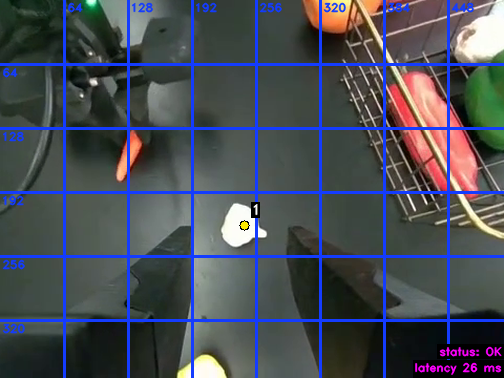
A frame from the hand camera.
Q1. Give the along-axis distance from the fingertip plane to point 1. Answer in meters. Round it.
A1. 0.16 m ahead.

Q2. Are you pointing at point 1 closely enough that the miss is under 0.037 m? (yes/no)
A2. no

